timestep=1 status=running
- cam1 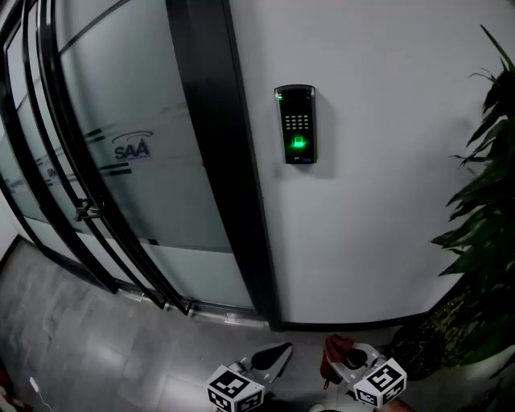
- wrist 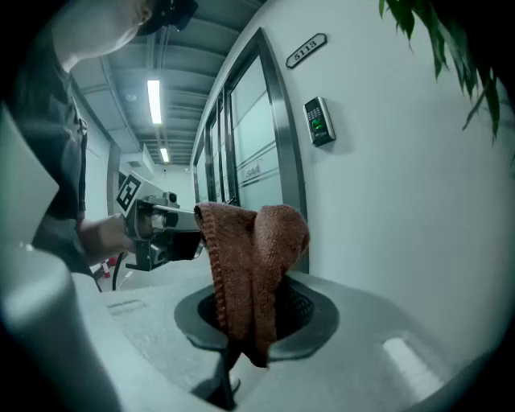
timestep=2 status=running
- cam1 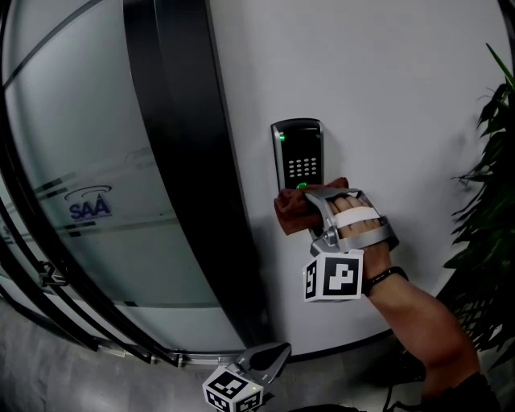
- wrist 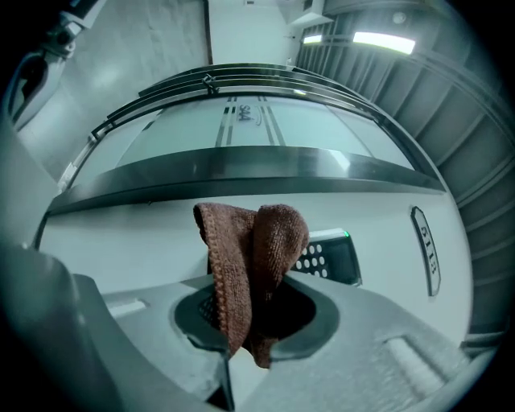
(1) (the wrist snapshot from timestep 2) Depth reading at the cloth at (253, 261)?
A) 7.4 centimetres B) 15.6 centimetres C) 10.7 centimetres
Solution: A) 7.4 centimetres
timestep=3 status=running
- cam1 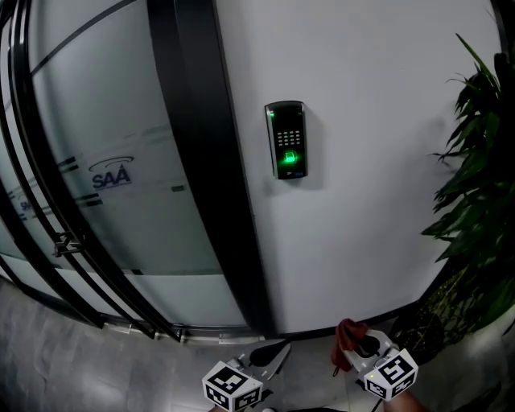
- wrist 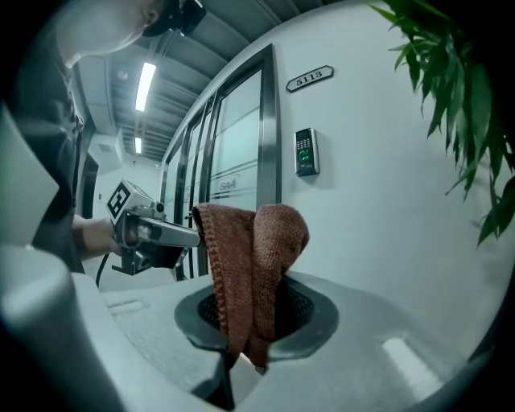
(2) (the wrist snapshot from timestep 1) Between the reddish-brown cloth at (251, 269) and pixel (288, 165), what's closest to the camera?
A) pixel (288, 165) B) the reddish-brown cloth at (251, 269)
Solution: B) the reddish-brown cloth at (251, 269)
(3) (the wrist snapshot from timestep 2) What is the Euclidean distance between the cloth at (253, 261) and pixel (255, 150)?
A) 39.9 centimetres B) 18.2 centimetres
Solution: B) 18.2 centimetres
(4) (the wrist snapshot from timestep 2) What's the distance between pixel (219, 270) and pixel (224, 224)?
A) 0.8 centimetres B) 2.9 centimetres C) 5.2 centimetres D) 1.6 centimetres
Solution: B) 2.9 centimetres
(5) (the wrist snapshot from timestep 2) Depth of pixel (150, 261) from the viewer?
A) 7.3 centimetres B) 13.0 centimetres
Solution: B) 13.0 centimetres
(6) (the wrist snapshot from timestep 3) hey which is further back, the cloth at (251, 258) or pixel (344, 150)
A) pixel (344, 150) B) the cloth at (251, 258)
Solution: A) pixel (344, 150)
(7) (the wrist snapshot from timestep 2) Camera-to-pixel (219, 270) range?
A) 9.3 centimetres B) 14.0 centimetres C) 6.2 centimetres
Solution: C) 6.2 centimetres
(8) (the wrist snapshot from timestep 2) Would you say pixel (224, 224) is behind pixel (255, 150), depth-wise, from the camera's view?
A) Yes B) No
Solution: B) No
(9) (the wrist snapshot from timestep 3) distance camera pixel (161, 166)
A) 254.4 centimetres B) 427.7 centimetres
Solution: B) 427.7 centimetres
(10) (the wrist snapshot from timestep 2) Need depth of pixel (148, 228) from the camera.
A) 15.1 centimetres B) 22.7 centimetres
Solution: A) 15.1 centimetres
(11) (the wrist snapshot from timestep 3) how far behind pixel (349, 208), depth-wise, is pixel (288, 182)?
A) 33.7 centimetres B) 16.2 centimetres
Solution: B) 16.2 centimetres
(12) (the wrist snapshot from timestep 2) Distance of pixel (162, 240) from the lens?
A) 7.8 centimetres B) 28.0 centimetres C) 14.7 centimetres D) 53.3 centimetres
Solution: C) 14.7 centimetres
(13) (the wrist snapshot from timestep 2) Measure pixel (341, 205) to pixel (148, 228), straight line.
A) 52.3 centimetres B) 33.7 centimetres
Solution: B) 33.7 centimetres
